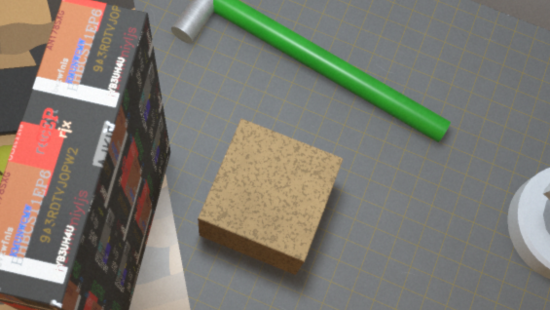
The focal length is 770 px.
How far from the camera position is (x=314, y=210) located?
0.694 m

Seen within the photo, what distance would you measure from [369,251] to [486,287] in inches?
4.70

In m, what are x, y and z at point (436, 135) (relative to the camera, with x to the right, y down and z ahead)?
(0.165, -0.020, 0.788)

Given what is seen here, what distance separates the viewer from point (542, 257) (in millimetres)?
743

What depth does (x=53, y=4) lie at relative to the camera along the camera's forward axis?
2.688 ft

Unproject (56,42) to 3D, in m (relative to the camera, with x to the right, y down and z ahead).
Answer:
(-0.139, -0.071, 0.484)

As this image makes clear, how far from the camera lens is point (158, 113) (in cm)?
63.6

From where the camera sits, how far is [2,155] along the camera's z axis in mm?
699

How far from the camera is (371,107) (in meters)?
0.813

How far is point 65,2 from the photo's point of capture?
493 mm

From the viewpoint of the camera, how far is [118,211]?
0.551 metres

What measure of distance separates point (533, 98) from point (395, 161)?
6.70 inches

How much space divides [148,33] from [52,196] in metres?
0.131

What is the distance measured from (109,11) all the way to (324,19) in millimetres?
387
